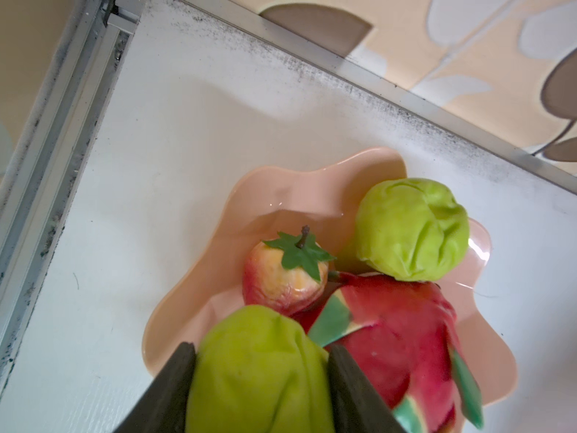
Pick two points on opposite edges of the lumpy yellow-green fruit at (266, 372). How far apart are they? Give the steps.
True size ≈ 4.6 cm
Edges: (194, 372), (326, 372)
Size in pixels = 326 - 194 = 132 px
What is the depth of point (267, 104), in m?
0.221
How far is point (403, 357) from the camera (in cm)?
12.4
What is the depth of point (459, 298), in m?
0.191
